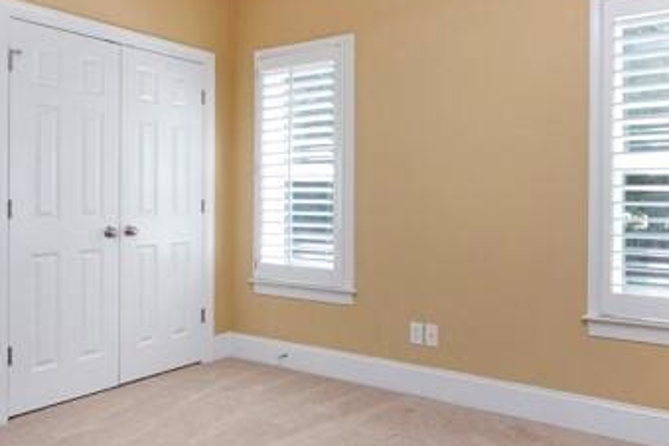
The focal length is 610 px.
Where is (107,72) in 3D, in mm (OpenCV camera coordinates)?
(-1377, -916, 3831)

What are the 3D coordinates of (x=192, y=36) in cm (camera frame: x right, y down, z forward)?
(-99, -130, 438)

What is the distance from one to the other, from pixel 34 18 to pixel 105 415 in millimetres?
2218

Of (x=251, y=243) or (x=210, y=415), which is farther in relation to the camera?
(x=251, y=243)

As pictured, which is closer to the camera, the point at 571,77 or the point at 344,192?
the point at 571,77

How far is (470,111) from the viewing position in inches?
137

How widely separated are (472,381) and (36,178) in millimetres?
2721

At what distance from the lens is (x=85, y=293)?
3.72 m

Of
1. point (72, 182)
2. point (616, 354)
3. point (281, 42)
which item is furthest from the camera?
point (281, 42)

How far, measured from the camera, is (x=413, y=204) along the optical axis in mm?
3733

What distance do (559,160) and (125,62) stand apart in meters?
2.70

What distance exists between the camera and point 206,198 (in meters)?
4.51

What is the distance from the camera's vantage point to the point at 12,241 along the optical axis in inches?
133

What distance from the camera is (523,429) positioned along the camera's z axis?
10.2 ft

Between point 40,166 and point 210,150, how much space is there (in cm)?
127

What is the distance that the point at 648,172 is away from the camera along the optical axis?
2878 mm

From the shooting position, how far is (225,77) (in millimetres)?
4646

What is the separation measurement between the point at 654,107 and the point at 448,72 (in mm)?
1170

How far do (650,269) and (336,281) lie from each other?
1.94 m

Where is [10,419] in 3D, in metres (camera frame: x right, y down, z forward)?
(-1.74, 1.07, 3.34)

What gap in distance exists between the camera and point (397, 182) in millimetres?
3802

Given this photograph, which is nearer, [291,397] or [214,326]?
[291,397]

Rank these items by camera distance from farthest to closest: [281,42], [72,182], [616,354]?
[281,42]
[72,182]
[616,354]
